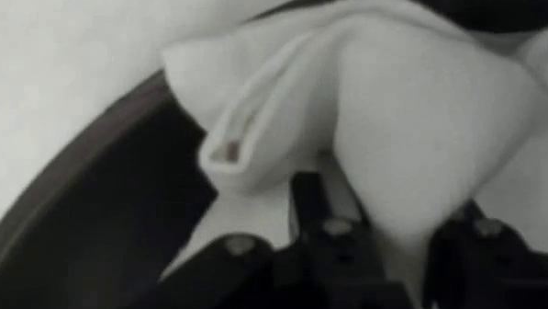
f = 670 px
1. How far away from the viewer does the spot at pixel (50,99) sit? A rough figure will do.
Estimated at 21 cm.
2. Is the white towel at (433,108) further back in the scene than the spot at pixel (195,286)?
Yes.
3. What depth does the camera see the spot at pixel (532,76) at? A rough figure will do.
The depth is 15 cm.
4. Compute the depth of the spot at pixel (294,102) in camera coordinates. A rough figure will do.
Maybe 16 cm.
